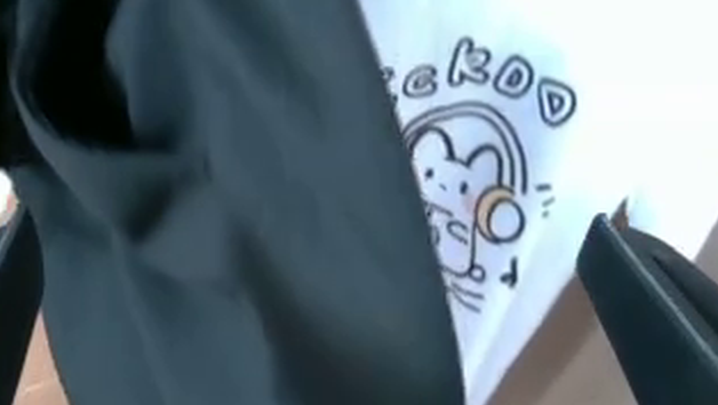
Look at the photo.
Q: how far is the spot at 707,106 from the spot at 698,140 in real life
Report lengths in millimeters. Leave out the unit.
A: 29
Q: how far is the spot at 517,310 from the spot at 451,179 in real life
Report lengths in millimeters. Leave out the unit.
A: 147
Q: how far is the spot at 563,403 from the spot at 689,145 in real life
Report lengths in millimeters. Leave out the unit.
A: 425
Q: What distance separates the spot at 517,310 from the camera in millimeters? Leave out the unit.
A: 730
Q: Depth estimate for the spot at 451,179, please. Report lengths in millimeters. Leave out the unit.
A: 693
